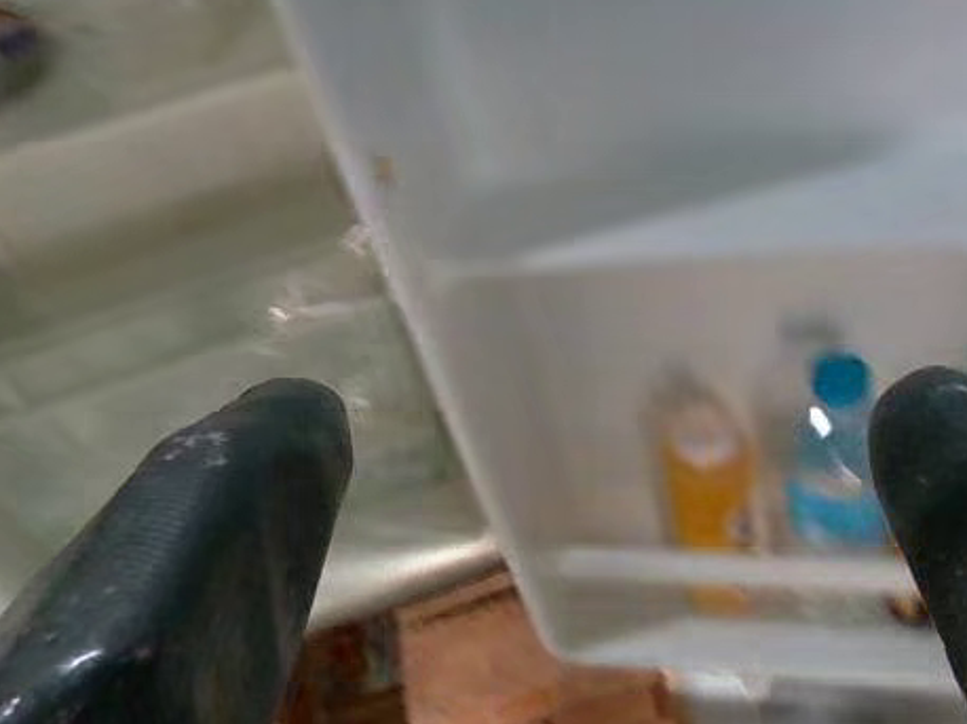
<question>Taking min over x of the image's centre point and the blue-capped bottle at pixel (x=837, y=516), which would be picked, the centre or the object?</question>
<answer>the centre</answer>
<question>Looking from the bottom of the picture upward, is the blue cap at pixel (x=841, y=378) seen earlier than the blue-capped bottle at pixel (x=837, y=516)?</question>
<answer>no</answer>
